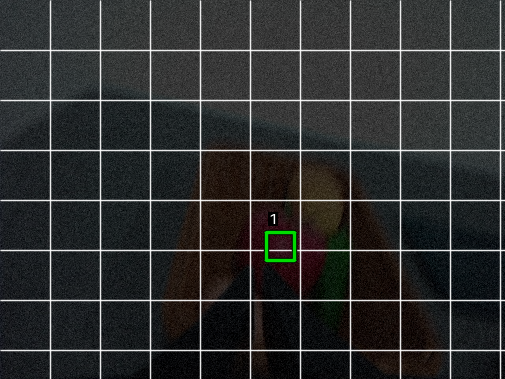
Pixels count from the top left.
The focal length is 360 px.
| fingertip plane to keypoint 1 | 15.3 cm |
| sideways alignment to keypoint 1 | 1.7 cm to the right |
